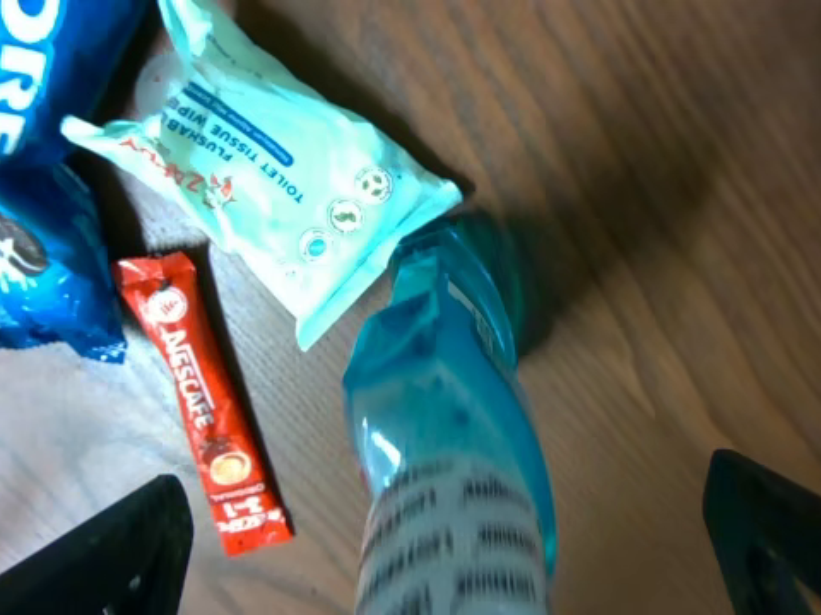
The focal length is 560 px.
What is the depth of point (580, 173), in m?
0.221
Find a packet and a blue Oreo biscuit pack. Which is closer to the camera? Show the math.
Packet: pixel (301, 188), depth: about 20.5 cm
Blue Oreo biscuit pack: pixel (43, 45), depth: about 18.4 cm
Depths: 18.4 < 20.5
Answer: blue Oreo biscuit pack
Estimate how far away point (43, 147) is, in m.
0.198
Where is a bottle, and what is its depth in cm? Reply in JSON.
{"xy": [460, 535], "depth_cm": 8.3}
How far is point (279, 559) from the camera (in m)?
0.286
